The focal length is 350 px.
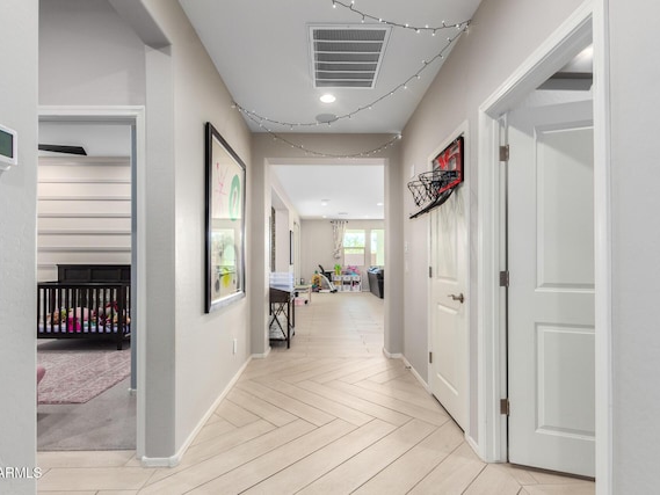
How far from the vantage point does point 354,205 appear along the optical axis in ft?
31.2

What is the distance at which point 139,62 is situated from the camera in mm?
1958

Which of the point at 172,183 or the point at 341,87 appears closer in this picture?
the point at 172,183

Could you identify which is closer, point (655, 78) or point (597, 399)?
point (655, 78)

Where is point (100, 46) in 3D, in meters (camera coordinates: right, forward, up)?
(-1.29, 1.98, 1.13)

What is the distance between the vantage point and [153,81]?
1.84 meters

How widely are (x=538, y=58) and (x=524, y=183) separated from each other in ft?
2.06

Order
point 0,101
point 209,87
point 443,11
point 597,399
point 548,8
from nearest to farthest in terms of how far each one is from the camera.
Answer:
point 0,101 → point 597,399 → point 548,8 → point 443,11 → point 209,87

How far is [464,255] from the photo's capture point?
215 centimetres

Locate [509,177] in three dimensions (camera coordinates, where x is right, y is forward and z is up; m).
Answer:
(0.95, 1.86, 0.37)

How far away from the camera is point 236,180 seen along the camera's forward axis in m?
3.07

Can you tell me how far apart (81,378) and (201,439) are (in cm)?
182

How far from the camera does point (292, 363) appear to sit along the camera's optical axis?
3625 millimetres

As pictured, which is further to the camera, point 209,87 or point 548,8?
point 209,87

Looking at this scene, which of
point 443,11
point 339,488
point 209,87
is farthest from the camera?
point 209,87

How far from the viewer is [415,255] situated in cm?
330

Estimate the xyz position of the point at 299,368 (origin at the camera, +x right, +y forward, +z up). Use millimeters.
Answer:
(-297, 3473, -1186)

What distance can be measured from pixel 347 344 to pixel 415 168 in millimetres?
2332

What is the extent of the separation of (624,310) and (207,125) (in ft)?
7.76

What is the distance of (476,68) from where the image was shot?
2.01 metres

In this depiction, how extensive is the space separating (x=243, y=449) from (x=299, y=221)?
10.7 metres

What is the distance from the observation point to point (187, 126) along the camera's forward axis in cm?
205

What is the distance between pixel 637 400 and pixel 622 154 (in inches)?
27.6
